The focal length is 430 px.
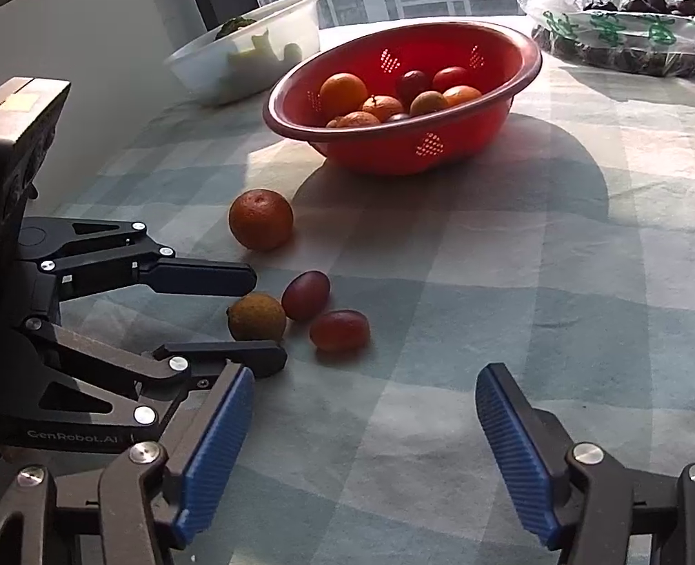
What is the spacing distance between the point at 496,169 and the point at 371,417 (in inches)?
6.61

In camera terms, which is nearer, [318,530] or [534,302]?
[318,530]

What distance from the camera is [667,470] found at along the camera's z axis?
10.3 cm

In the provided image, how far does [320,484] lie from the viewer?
5.69 inches

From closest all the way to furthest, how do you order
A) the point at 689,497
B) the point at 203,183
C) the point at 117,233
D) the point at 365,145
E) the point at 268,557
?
1. the point at 689,497
2. the point at 268,557
3. the point at 117,233
4. the point at 365,145
5. the point at 203,183

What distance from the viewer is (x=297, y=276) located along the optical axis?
207 millimetres

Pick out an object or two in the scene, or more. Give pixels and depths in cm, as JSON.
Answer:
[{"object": "loose fruits", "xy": [339, 331], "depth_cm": 17.6}]

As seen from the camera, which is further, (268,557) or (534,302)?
(534,302)

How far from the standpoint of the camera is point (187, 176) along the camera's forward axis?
360 millimetres

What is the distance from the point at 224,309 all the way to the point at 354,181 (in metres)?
0.119

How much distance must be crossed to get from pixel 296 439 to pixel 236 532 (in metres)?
0.046

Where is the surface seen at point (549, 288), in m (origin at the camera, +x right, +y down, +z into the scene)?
(0.089, 0.003, 0.171)

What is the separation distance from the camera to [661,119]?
0.758 feet

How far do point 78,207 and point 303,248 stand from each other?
0.330m

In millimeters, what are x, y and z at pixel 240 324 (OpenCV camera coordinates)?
(-47, 19, 184)

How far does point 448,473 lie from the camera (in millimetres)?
133

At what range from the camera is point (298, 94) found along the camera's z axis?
11.89 inches

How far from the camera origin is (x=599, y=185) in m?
0.206
